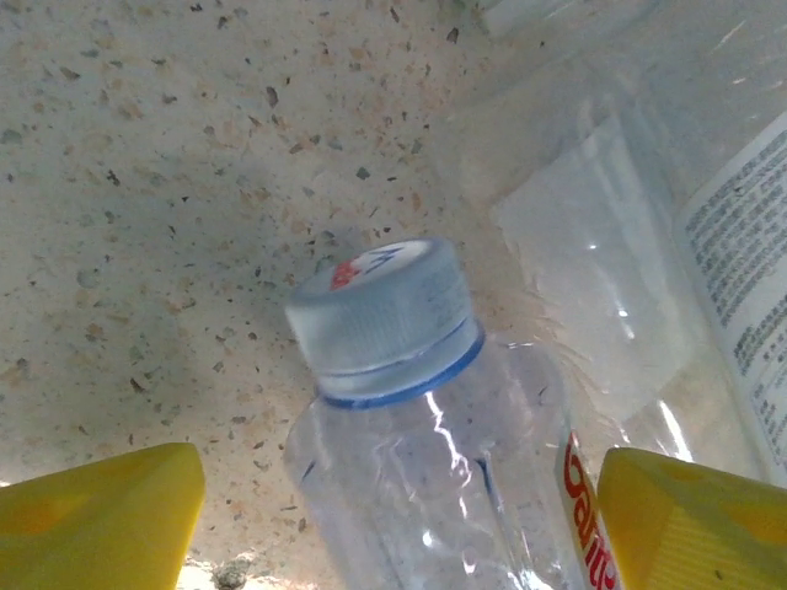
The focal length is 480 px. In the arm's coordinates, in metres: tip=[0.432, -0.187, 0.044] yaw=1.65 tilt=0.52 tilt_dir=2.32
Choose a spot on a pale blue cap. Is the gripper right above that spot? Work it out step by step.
Pale blue cap: pixel (394, 369)
Spot straight below the gripper: (351, 412)
Error right in the image ≈ -0.007 m (measured in the arm's xy plane; from this camera angle, the point appears right of the landing spot)
Error up in the image ≈ 0.025 m
Image right, in the arm's axes = (cos(yaw), sin(yaw)) = (cos(1.65), sin(1.65)) = (-0.079, 0.997)
Image up, in the arm's axes = (-sin(yaw), cos(yaw)) = (-0.997, -0.079)
Move = error right × image right + error up × image up = -0.007 × (-0.079, 0.997) + 0.025 × (-0.997, -0.079) = (-0.024, -0.009) m
Target = tip + move = (0.432, -0.187) + (-0.024, -0.009) = (0.408, -0.196) m
Distance to move = √((-0.024)² + (-0.009)²) = 0.026 m
Lined up (within 0.02 m)? 0.026 ≥ 0.02, so no
